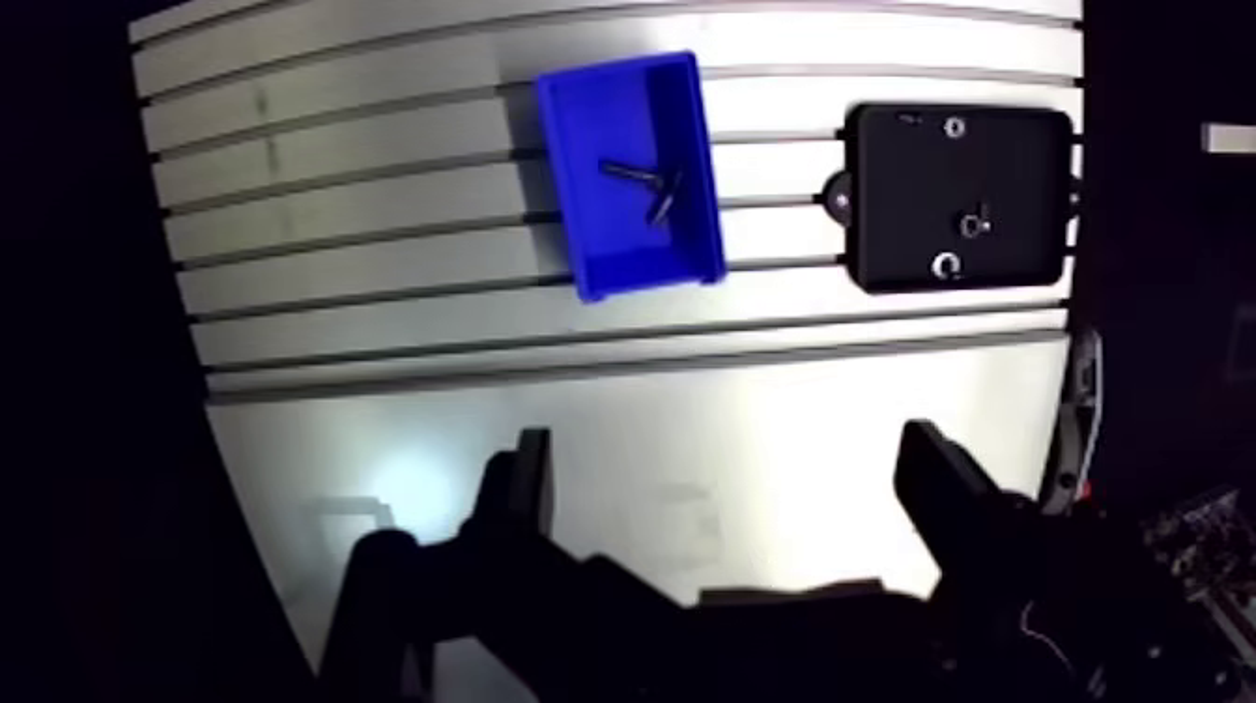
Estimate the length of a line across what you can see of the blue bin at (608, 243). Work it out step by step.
Real size ≈ 10.1 cm
Edge pixels: (556, 188), (711, 164)
Apparent size = √((711 − 556)² + (188 − 164)²) = 157 px
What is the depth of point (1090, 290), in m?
1.49
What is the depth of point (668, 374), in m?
0.57
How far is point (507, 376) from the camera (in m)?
0.58
